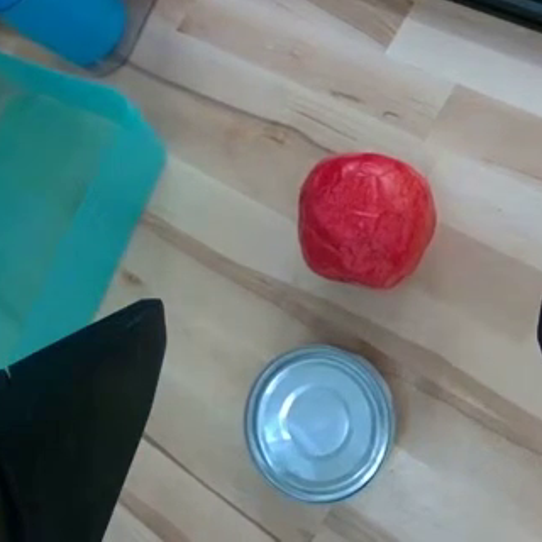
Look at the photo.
**Question:** Gripper needs to face the can @ (317, 424). What's the shift across and up/down?
**Answer:** 0.3 inches left / 5.9 inches down

**Question:** Measured only along the gripper's pointing direction, how far away from the fingertips is the can @ (317, 424)?
**Answer:** 6.1 inches

**Question:** How far must the jaws travel forward to reach the level of the red food @ (365, 219)?
**Answer:** 6.7 inches

